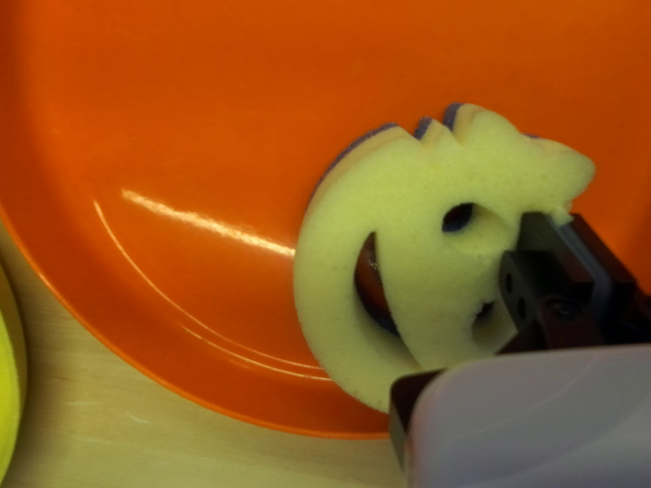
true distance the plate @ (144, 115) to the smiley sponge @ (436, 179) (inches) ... 4.2
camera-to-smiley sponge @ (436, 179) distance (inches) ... 5.7
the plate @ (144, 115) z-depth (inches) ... 7.1
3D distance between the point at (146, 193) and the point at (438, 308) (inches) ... 4.6
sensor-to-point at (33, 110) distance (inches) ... 7.0
